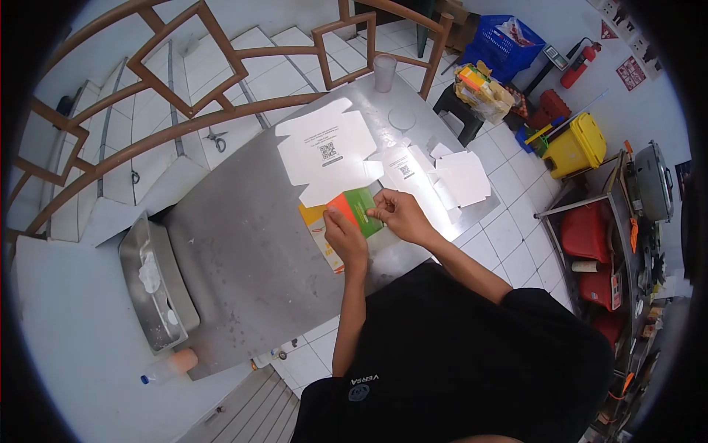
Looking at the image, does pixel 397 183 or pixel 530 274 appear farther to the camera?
pixel 530 274

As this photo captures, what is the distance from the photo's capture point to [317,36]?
528 mm

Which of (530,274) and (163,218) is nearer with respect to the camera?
(163,218)

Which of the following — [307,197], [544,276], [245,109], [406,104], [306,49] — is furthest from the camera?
[544,276]

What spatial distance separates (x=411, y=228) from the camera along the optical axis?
377mm

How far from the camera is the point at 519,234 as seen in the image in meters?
1.452

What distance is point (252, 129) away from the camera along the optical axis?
2.623 feet

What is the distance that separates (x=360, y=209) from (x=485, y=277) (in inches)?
10.60

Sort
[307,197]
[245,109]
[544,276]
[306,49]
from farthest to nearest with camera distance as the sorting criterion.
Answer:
[544,276]
[245,109]
[306,49]
[307,197]

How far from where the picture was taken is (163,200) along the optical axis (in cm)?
66.2

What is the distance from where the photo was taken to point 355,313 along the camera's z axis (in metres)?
0.421

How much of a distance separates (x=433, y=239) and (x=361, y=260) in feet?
0.453

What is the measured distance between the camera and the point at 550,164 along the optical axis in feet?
4.741

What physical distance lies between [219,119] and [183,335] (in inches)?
29.75

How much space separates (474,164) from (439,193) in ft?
0.581

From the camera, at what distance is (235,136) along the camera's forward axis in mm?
784

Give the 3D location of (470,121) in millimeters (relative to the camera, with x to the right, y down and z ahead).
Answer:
(710, -643, 1131)

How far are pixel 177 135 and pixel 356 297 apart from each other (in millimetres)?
761

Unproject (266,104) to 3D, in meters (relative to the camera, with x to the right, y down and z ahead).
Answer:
(-0.309, -0.439, 0.684)

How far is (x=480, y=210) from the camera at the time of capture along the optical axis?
0.677 meters

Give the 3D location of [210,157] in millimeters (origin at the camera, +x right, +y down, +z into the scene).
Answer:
(-599, -294, 779)

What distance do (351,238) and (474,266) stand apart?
23.1 centimetres

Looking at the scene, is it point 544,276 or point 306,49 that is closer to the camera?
point 306,49
